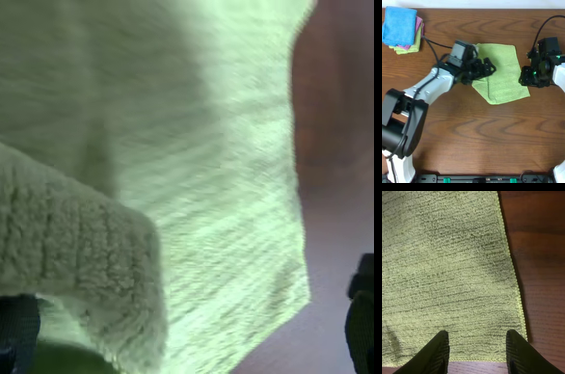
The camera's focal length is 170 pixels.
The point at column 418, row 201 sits 5.6 inches from the camera.
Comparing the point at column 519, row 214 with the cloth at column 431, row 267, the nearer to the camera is the point at column 519, row 214.
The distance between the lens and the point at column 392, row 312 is 7.1 inches.
